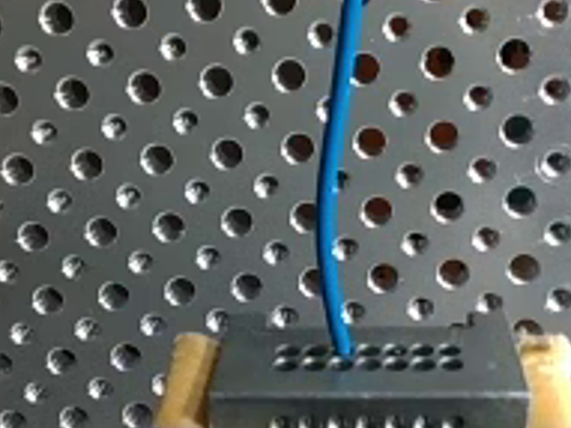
Question: Range to the spot at pixel [512, 37] in centimeters? Tell me briefly.
Answer: Around 22.4 centimetres.

Question: Range to the spot at pixel [43, 405] in centimeters? Tell me briefly.
Answer: Around 27.7 centimetres.

Question: Range to the spot at pixel [52, 4] in centimeters? Tell me briefly.
Answer: Around 24.3 centimetres.

Question: Range to the spot at pixel [309, 109] in centimeters? Tell me briefly.
Answer: Around 23.8 centimetres.

Question: Range to the spot at pixel [279, 163] in centimeters? Tell me briefly.
Answer: Around 24.3 centimetres.

Question: Range to the spot at pixel [22, 49] in centimeters? Tell me briefly.
Answer: Around 24.5 centimetres.

Question: I'd like to know the distance between the spot at pixel [43, 405] and the spot at pixel [22, 49]. Report lengths in centimeters. Tell me briefly.
Answer: 10.6 centimetres or so.

